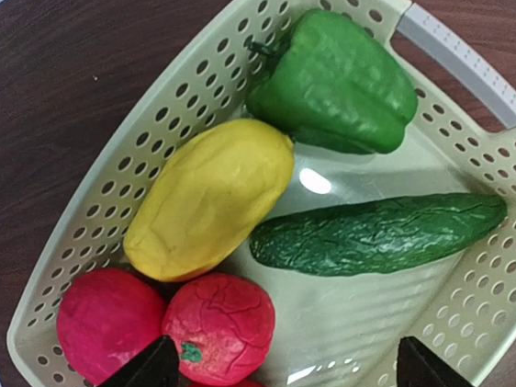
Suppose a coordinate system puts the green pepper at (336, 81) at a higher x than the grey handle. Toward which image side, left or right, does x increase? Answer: Left.
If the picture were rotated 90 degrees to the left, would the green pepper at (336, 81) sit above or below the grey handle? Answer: Below.
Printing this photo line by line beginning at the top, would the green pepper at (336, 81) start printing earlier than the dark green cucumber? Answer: Yes.
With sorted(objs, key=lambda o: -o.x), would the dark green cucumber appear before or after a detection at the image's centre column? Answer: Before.
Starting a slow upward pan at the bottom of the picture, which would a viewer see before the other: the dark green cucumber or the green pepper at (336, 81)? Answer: The dark green cucumber.
